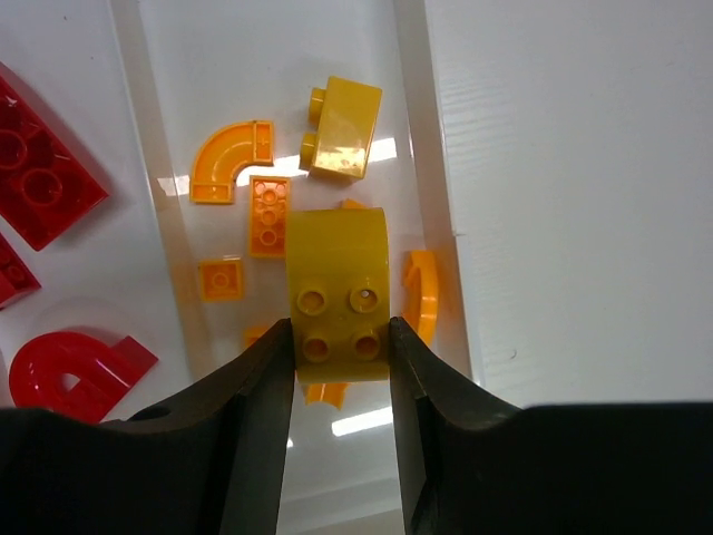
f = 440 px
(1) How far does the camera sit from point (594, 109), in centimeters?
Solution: 20.1 centimeters
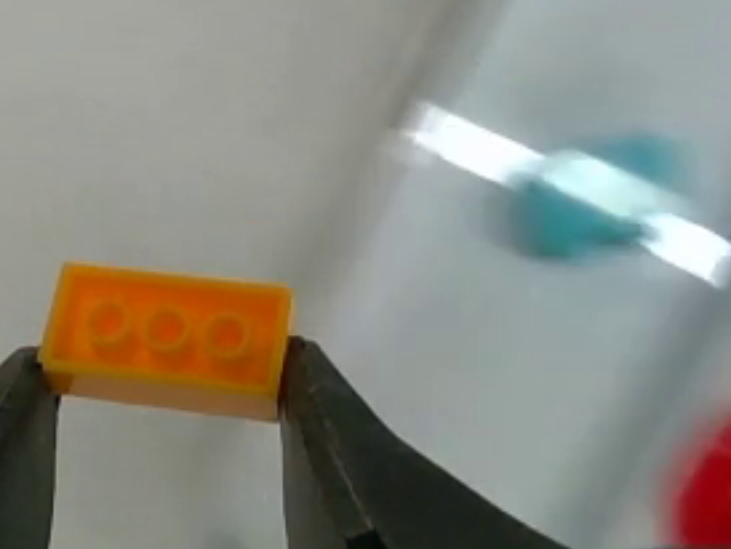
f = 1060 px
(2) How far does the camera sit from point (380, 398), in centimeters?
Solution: 27.3 centimeters
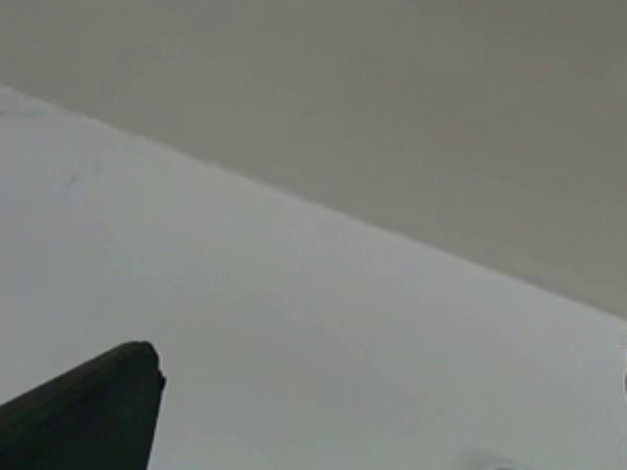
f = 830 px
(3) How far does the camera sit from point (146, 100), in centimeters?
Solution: 65.0 centimeters
